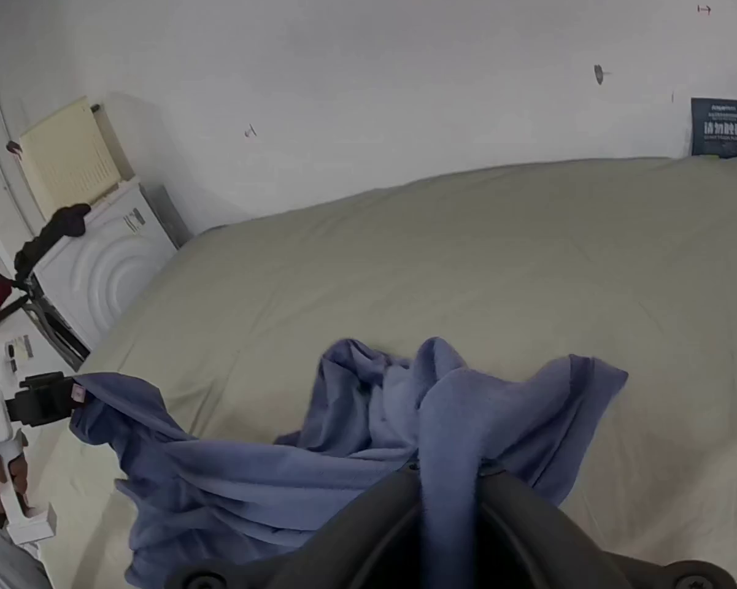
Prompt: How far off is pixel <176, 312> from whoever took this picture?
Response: 78 centimetres.

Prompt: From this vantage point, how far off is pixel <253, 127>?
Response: 98 centimetres.

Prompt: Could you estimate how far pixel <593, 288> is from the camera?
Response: 34 centimetres.

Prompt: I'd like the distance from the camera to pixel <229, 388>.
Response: 47 centimetres.

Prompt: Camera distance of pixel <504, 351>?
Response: 33 centimetres.

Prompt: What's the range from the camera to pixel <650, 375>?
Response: 23 centimetres.

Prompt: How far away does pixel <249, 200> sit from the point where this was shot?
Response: 120 centimetres.

